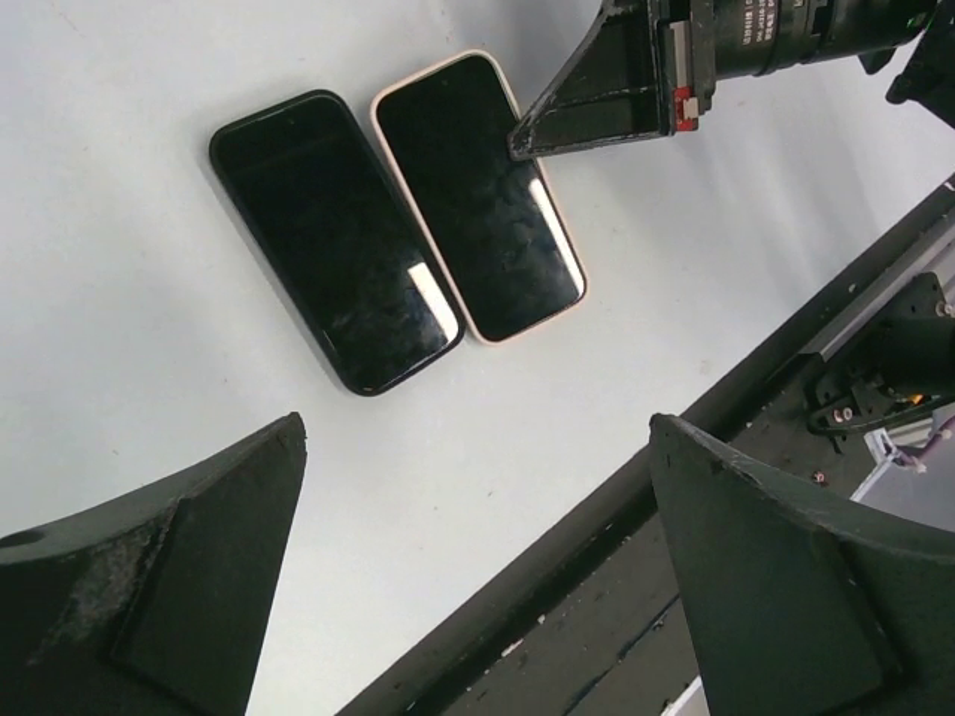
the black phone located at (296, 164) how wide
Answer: 7.7 centimetres
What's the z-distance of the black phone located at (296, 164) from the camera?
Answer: 29.0 centimetres
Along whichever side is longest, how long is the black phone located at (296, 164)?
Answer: 15.0 centimetres
